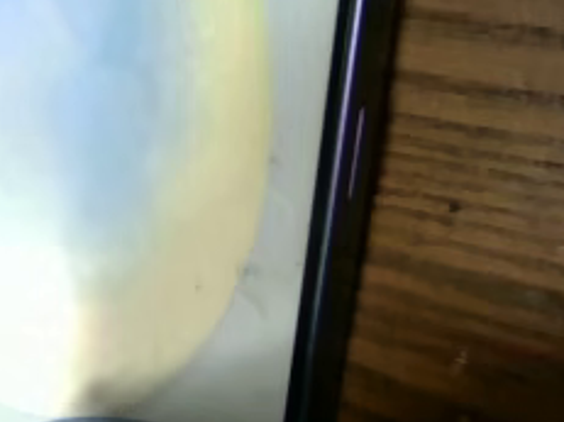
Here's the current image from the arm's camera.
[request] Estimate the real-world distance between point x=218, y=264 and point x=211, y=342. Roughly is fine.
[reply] 10mm
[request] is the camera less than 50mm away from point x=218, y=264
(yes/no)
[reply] no
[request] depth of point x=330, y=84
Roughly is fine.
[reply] 82mm
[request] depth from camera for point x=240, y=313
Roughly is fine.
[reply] 94mm
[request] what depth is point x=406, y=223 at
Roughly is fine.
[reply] 87mm
